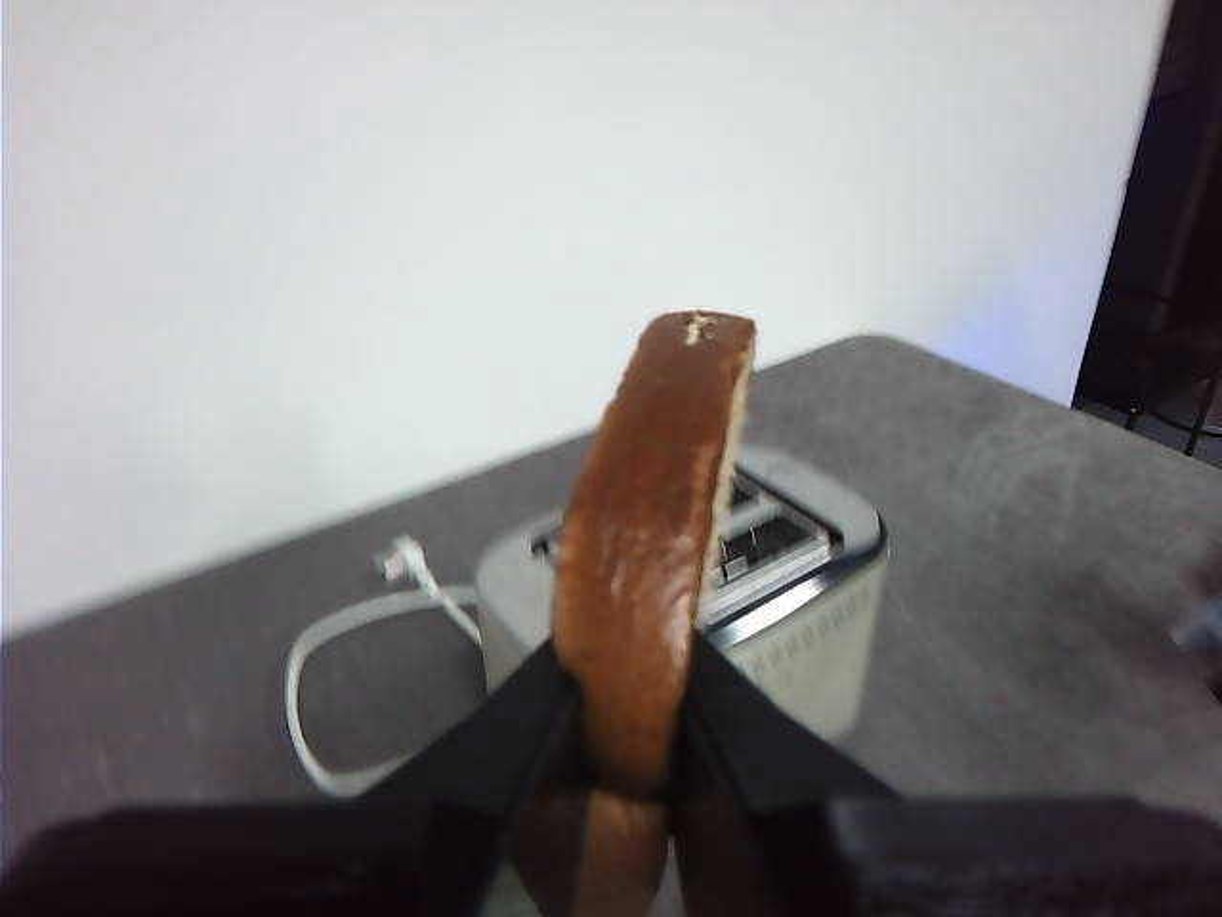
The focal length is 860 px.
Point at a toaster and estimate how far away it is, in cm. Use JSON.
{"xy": [795, 591], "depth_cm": 49.9}
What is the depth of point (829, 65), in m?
1.023
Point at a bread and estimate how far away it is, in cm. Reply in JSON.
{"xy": [652, 495], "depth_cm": 10.0}
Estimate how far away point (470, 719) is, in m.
0.094
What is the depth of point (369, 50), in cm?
71.6
